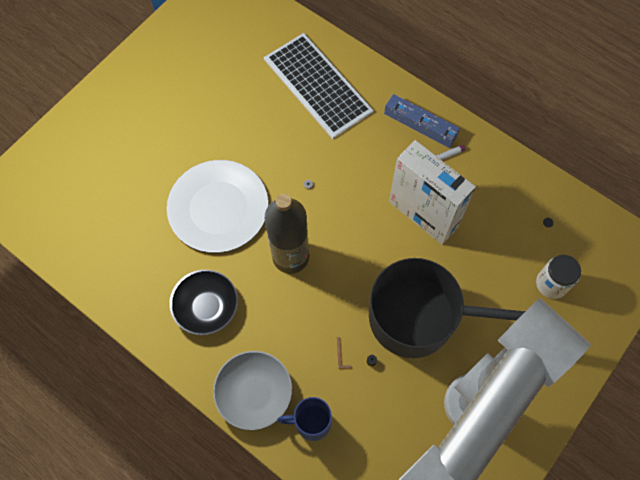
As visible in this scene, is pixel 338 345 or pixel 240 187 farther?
pixel 240 187

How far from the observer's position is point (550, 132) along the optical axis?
9.162 ft

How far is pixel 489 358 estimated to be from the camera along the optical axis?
4.568 feet

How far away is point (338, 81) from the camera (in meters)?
1.867

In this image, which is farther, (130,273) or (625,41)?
(625,41)

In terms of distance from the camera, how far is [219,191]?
1.764m

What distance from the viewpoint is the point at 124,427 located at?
2.392 meters

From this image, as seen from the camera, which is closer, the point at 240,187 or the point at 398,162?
the point at 398,162

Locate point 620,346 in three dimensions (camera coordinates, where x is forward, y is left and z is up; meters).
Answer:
(1.616, -0.673, -0.239)

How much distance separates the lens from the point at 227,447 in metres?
2.365

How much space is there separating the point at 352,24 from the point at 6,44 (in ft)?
4.684

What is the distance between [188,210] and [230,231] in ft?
0.387

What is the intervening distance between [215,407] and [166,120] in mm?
742

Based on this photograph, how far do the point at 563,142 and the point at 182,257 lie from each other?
67.18 inches

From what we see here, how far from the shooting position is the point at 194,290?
1.666 metres

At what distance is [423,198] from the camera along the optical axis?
5.242ft

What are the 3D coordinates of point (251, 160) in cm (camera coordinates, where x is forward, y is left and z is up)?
(179.9, 17.1, 19.8)

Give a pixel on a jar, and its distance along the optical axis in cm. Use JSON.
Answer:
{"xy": [558, 276], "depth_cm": 157.0}
